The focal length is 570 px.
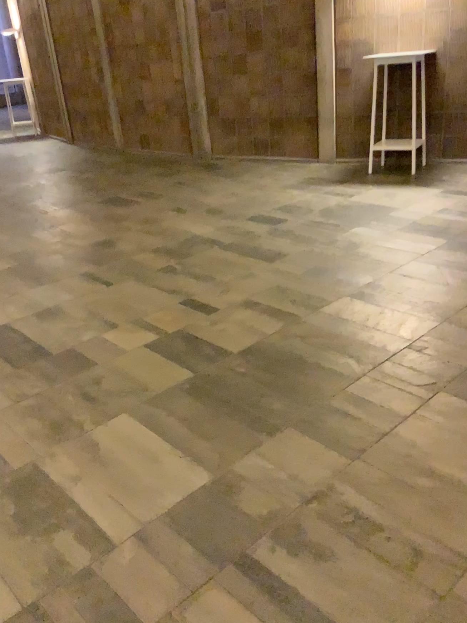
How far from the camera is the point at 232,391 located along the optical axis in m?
2.53

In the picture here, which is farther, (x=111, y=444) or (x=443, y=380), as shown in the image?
(x=443, y=380)

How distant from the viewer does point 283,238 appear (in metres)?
4.46

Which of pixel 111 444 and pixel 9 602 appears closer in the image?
pixel 9 602

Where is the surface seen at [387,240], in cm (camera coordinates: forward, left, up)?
(420, -114, 52)

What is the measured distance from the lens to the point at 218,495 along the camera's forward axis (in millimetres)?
1939

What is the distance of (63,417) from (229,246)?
7.45ft

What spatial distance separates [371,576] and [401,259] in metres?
2.57

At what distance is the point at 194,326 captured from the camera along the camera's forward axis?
10.3 feet

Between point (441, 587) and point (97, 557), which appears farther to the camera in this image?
point (97, 557)

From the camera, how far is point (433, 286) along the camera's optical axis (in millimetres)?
3336

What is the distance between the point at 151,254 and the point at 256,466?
8.54 feet

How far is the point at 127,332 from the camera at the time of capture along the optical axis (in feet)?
10.4

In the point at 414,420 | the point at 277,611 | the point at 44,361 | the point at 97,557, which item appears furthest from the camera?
the point at 44,361

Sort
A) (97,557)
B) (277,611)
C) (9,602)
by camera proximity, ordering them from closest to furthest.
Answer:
(277,611) < (9,602) < (97,557)

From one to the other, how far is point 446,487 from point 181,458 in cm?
93

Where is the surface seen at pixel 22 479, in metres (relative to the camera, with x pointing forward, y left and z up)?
(2.10, 0.77, -0.61)

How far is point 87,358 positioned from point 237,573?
1.56 m

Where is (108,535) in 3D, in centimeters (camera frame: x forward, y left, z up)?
(182, 39, -71)

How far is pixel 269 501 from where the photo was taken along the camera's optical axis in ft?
6.20

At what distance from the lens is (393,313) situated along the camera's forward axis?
3067mm

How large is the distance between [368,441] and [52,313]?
2.17m

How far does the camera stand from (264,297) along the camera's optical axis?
3423 millimetres
